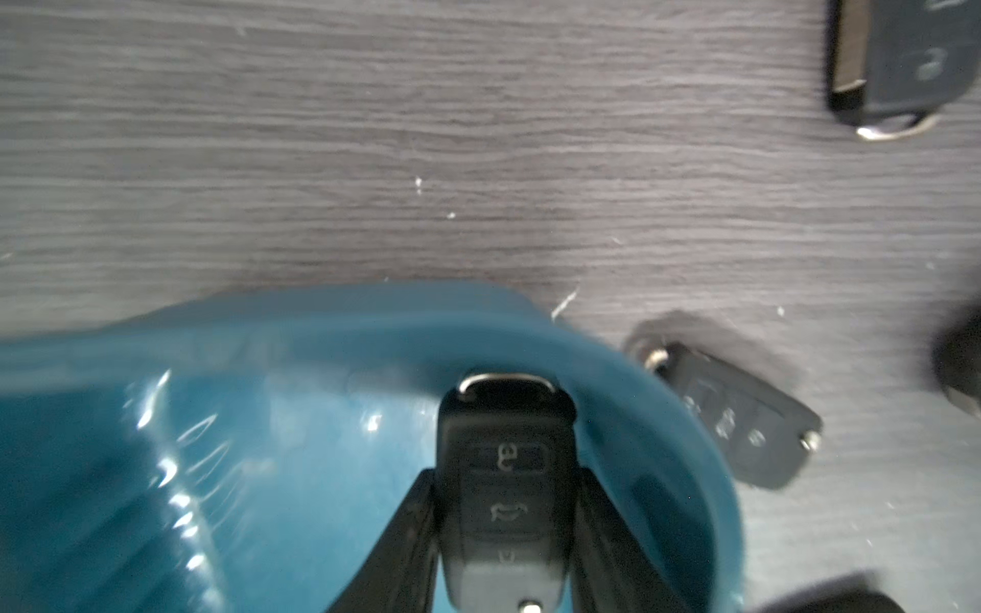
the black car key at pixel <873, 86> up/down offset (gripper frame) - 9.4 cm up.
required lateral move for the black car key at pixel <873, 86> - Right.
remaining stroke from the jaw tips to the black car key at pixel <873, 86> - 4.1 cm.
